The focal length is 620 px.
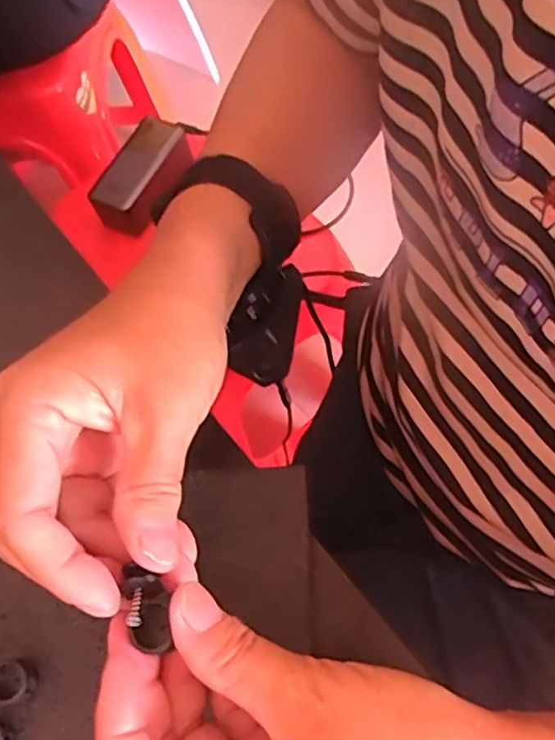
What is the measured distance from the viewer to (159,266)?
23.7 centimetres

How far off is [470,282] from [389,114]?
91 millimetres

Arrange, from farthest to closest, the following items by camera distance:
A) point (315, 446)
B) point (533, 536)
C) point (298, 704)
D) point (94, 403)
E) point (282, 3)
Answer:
1. point (315, 446)
2. point (282, 3)
3. point (533, 536)
4. point (94, 403)
5. point (298, 704)

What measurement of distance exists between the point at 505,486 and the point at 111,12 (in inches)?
34.43

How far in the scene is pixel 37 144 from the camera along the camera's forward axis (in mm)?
899

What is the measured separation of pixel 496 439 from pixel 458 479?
36 mm

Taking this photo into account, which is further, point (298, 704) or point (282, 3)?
point (282, 3)

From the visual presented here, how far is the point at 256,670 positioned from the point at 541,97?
0.687 feet

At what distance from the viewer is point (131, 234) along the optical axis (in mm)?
720

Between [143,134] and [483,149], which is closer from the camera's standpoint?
[483,149]

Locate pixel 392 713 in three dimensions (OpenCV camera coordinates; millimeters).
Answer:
(34, 100, 176)

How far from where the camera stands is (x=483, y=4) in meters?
0.230

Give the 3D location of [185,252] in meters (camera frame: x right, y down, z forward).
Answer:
(-0.035, -0.044, 0.240)

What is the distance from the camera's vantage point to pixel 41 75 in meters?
0.831

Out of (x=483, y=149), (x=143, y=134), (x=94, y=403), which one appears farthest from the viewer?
(x=143, y=134)

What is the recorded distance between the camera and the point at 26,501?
7.58 inches

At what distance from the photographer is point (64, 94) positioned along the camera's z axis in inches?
33.68

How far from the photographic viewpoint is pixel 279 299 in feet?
1.041

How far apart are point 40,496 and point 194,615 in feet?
0.199

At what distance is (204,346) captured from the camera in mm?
229

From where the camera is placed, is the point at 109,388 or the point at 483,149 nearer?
the point at 109,388

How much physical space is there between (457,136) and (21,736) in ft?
1.003

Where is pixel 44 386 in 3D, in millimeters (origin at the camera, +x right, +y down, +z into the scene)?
(-74, 6, 204)
